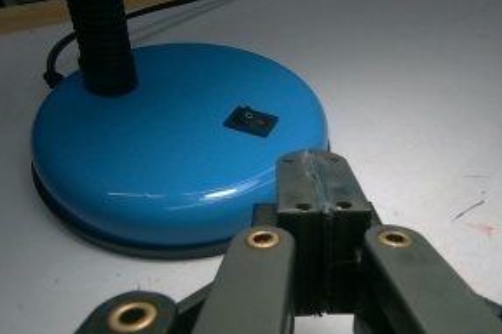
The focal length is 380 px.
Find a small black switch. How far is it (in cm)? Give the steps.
Location: (248, 120)
Edge pixels: (233, 115), (272, 128)
Apparent size = √((272 - 233)² + (128 - 115)²) = 41 px
Physical size ≈ 1.9 cm
Depth = focal length · physical size / apparent size = 380 · 1.9 / 41 = 17.6 cm
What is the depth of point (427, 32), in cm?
32.0
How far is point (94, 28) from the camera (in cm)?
16.0
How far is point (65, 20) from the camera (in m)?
0.28
